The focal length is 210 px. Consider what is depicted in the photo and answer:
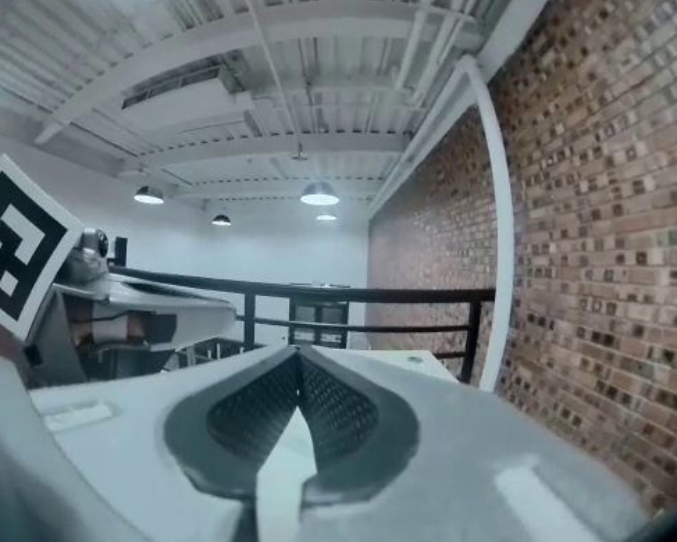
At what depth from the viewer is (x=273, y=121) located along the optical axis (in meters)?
2.378

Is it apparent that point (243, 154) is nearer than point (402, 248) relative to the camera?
Yes

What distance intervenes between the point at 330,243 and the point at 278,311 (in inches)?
113.73

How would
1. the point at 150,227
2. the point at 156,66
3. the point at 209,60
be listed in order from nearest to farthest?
1. the point at 156,66
2. the point at 209,60
3. the point at 150,227

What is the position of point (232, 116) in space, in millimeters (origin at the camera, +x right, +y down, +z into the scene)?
(-1161, -1771, 1791)

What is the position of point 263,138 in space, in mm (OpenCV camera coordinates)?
(-1108, -2045, 2677)

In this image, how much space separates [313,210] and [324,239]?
0.907 metres

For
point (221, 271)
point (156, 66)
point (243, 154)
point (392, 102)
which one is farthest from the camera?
point (221, 271)

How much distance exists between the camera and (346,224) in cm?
601.4

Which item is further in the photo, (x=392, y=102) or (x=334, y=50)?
(x=392, y=102)

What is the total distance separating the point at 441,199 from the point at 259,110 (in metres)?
2.476

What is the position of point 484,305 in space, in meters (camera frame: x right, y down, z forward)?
(1.047, 0.263, 1.412)

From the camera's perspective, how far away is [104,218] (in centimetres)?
258.3

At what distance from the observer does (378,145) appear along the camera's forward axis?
2774 mm

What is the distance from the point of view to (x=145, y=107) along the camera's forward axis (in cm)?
120.7

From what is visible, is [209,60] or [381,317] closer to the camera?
[209,60]

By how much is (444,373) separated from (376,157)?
3861 mm

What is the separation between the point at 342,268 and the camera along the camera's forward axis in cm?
634.1

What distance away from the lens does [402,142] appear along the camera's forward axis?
2.783 metres

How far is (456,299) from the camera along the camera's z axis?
4.082ft

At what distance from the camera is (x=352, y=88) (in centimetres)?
155.3

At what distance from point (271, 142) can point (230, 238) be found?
149.75 inches

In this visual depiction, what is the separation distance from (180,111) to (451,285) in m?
3.312
